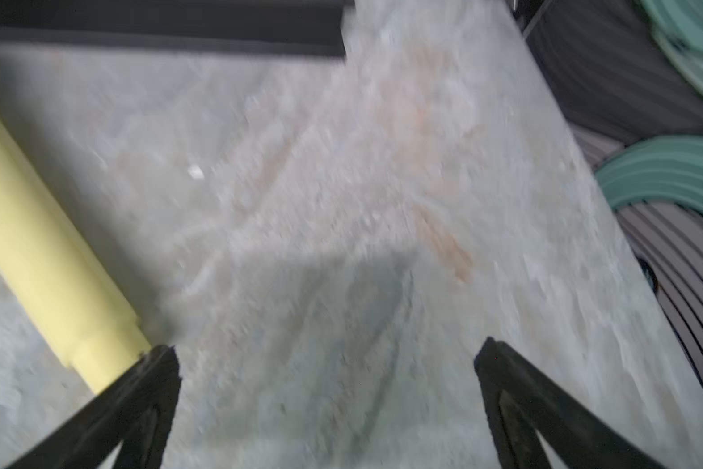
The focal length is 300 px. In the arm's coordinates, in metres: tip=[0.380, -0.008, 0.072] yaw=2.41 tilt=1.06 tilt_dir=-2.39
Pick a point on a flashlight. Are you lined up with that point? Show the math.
Flashlight: at (7, 207)
Where the gripper would land if lowered straight down: (299, 422)
Gap right in the picture ≈ -0.154 m
Gap up in the picture ≈ 0.081 m
Picture right, in the arm's axes = (cos(yaw), sin(yaw)) = (cos(2.41), sin(2.41)) = (-0.744, 0.668)
Picture up, in the arm's axes = (-sin(yaw), cos(yaw)) = (-0.668, -0.744)
Move = gap right * picture right + gap up * picture up = -0.154 * (-0.744, 0.668) + 0.081 * (-0.668, -0.744) = (0.060, -0.163) m
Goal = tip + move = (0.380, -0.008) + (0.060, -0.163) = (0.440, -0.171) m
Length of the move = sqrt(0.060^2 + (-0.163)^2) = 0.174 m
Lined up (within 0.02 m)? 0.174 >= 0.02, so no
